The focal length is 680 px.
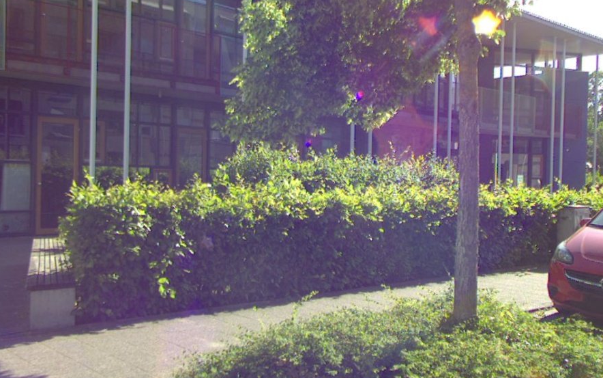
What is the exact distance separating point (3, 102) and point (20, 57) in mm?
1971

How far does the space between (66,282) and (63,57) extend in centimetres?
819

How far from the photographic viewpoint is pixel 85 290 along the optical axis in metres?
6.28

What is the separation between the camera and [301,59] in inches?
247

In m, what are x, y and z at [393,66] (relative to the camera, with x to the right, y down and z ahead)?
(0.84, -1.08, 6.32)

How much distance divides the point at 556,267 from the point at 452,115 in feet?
47.2

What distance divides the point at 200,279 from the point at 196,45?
9.23 meters

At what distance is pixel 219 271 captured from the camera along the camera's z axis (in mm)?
7315

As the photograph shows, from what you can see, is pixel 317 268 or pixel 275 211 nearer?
pixel 275 211

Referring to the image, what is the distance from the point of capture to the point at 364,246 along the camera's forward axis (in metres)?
9.06

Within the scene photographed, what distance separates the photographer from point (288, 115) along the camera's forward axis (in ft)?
20.9

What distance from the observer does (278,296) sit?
805cm

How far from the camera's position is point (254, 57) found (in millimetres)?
6679

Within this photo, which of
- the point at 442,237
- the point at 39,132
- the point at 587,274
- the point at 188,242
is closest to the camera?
the point at 188,242

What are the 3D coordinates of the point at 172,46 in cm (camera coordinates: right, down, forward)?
(-287, -305, 1489)

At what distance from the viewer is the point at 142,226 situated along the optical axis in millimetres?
6522

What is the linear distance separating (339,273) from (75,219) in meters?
3.61

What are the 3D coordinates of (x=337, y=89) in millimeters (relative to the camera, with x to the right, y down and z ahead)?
(345, -946, 6760)

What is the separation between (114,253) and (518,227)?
7.68 metres

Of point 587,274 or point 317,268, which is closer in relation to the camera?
point 587,274

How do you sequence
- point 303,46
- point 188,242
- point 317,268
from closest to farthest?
point 303,46 → point 188,242 → point 317,268

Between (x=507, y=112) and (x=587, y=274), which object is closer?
(x=587, y=274)

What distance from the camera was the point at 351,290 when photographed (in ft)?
28.3
